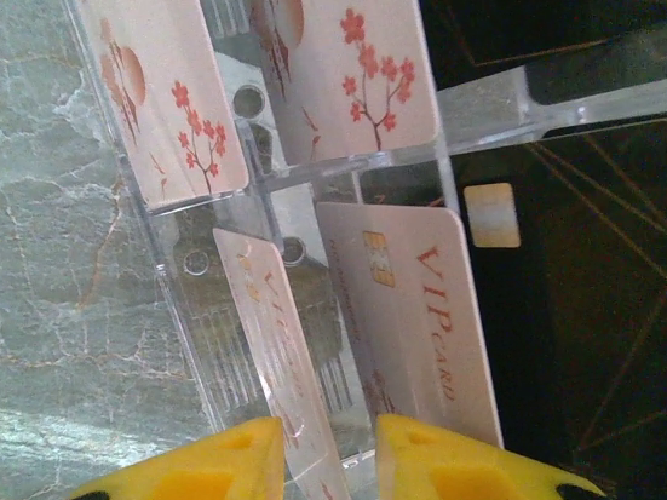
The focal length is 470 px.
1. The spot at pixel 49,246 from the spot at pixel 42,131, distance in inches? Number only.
1.2
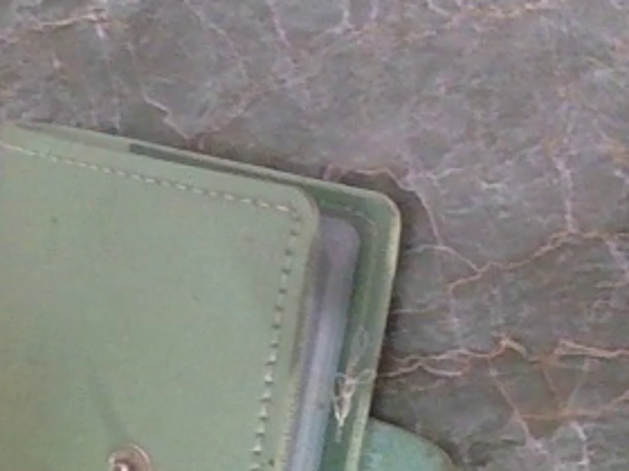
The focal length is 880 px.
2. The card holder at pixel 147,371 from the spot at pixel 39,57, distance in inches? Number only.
3.0
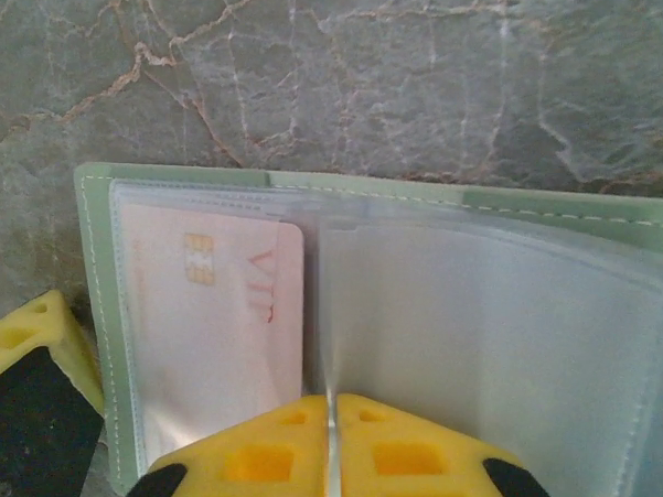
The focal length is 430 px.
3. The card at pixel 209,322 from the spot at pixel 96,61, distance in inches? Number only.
3.1
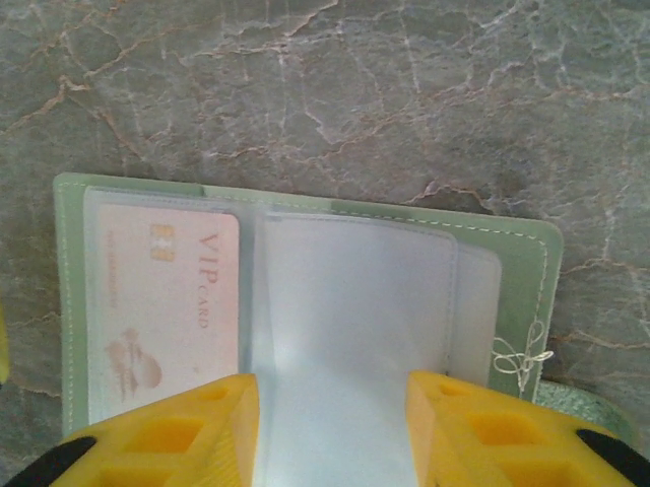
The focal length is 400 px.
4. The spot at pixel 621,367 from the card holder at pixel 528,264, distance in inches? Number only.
1.3
